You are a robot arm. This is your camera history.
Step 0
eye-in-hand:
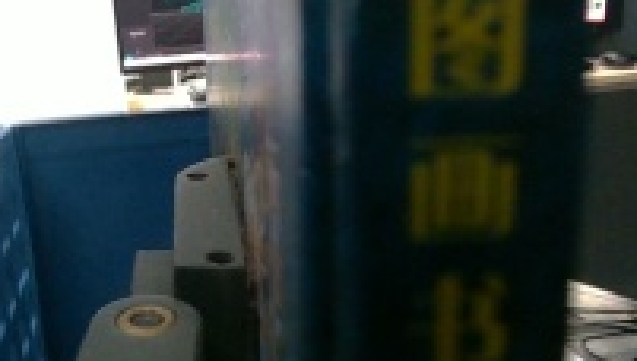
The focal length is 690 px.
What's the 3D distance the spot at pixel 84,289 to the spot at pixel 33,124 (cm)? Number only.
6.6
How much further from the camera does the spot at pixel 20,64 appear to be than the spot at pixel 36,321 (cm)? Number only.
125.8
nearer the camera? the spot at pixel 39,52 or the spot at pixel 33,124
spot at pixel 33,124
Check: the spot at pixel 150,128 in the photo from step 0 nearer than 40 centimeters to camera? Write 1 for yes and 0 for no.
1
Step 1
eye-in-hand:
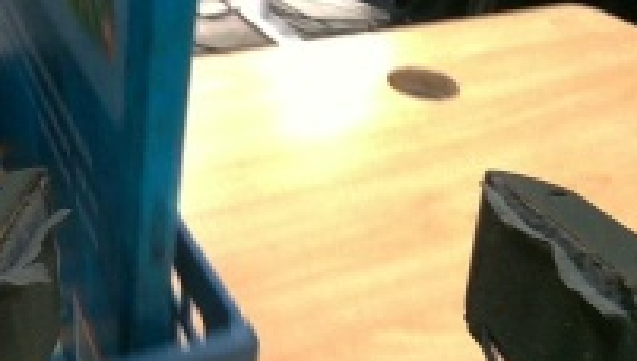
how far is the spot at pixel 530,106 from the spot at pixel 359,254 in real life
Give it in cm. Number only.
21.2
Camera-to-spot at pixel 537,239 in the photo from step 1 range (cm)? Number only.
9.3
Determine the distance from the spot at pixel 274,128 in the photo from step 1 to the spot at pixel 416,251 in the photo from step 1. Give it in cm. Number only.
12.7
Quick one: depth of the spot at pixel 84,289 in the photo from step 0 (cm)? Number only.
25.6
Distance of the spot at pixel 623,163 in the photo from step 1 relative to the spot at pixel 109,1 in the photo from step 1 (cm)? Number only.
37.3
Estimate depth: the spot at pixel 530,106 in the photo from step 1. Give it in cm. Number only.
48.1
